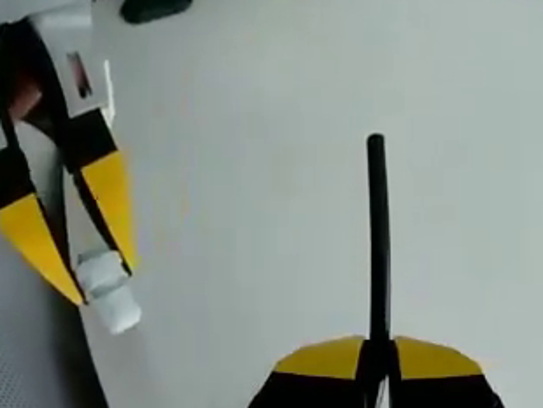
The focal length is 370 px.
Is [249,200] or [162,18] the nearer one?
[249,200]

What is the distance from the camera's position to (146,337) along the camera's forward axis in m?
0.24

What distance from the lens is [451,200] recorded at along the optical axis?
284 mm

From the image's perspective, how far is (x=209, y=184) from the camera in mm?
295

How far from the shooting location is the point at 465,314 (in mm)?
236

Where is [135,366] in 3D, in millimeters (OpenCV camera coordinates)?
(-98, 111, 226)

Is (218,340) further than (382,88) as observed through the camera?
No

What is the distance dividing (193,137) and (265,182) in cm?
8.0

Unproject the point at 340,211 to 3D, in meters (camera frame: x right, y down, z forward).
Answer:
(0.053, 0.006, 0.282)

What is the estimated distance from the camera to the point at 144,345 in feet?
0.77

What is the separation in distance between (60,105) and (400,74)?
1.093 ft

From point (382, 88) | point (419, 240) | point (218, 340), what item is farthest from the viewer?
point (382, 88)

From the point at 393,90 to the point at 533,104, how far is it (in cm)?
18.3

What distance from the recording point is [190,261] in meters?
0.26

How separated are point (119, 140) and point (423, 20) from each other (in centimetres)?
39.9

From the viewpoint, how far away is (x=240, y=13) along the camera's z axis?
1.361ft

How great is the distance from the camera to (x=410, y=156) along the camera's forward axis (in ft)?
1.00
